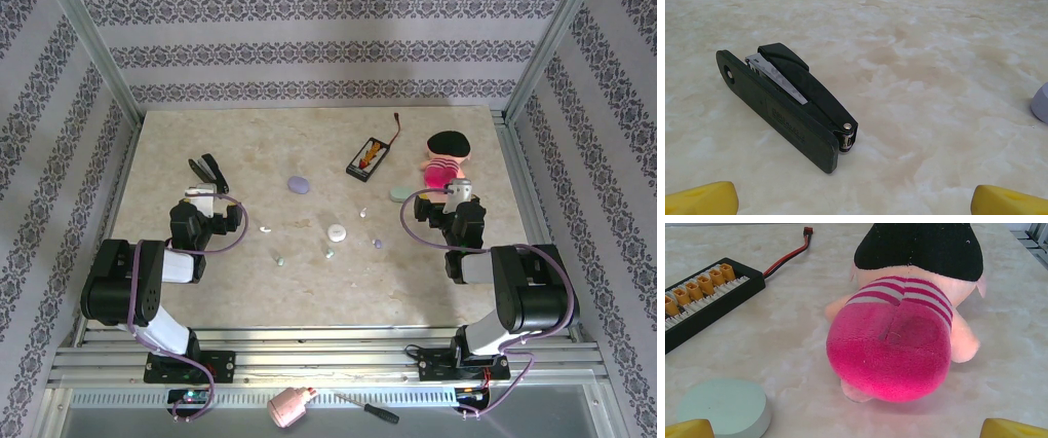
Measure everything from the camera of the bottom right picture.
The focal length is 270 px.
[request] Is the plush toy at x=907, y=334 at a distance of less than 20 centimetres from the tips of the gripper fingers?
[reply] yes
